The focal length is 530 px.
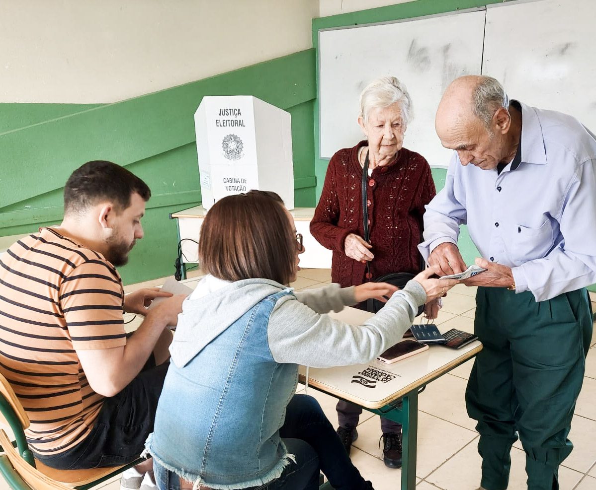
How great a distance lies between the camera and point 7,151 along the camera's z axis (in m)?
4.12

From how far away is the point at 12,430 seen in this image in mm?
1280

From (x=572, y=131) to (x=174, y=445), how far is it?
1324 millimetres

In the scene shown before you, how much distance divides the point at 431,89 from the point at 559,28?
3.61 ft

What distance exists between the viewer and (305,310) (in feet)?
3.84

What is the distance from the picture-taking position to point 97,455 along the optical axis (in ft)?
4.67

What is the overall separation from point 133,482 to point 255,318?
1.26 metres

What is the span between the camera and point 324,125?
18.6ft

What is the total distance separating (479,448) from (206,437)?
4.01 ft

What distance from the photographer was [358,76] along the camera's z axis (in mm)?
5199

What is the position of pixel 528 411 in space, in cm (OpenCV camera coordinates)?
(74, 53, 169)

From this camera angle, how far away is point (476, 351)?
5.07 feet

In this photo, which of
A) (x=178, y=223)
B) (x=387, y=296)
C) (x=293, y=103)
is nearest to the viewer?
(x=387, y=296)

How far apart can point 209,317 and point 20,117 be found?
12.4 feet

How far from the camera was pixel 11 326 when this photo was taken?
134 centimetres

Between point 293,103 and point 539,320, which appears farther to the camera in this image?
point 293,103

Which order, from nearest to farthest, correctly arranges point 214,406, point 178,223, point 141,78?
point 214,406, point 178,223, point 141,78

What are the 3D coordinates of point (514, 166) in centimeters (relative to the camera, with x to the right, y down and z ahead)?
(62, -22, 151)

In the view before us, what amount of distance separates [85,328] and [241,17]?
4527 millimetres

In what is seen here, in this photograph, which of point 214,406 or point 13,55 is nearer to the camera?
point 214,406

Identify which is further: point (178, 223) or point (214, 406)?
point (178, 223)

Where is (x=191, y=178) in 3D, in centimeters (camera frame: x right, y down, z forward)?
(-102, -64, 508)

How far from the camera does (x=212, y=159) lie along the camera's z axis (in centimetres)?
363
